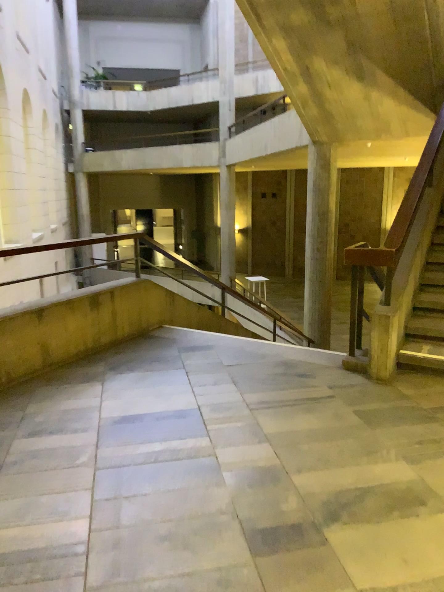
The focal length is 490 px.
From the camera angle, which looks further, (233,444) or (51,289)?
(51,289)

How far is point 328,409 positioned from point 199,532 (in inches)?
51.8

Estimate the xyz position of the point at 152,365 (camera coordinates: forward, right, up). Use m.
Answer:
(3.78, -0.53, -0.58)

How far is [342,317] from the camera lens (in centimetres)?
432

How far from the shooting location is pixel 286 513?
2.06 m

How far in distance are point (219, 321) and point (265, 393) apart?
1.76m

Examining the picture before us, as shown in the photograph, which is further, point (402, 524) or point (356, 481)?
point (356, 481)

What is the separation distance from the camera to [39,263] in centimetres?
368

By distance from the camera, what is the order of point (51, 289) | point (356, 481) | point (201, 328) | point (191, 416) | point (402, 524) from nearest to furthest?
1. point (402, 524)
2. point (356, 481)
3. point (191, 416)
4. point (51, 289)
5. point (201, 328)

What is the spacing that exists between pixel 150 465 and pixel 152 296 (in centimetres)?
254

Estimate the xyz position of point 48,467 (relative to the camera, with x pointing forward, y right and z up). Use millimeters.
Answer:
(2400, -841, -866)

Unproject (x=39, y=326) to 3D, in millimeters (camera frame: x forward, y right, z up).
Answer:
(3639, -1344, -270)

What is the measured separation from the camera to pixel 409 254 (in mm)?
3457

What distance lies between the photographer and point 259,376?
3547 millimetres

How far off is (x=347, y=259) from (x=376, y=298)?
472 mm

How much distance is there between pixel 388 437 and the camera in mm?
2664

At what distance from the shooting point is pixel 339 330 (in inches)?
168

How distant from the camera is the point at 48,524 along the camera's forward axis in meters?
1.99

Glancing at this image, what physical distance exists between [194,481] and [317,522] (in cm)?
59

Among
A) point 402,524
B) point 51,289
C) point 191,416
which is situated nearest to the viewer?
point 402,524

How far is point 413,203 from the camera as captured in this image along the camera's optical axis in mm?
3441

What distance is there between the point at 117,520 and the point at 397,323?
7.90 feet
